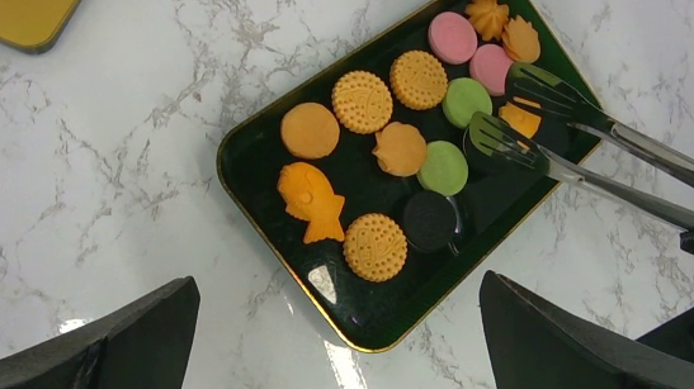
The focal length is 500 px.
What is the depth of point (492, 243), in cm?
38.0
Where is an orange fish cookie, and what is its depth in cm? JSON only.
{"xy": [305, 189], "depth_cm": 33.7}
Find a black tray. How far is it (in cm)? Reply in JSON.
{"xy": [373, 316], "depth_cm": 35.8}
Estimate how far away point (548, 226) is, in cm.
42.8
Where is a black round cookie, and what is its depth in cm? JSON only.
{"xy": [429, 214], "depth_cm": 37.0}
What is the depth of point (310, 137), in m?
0.352
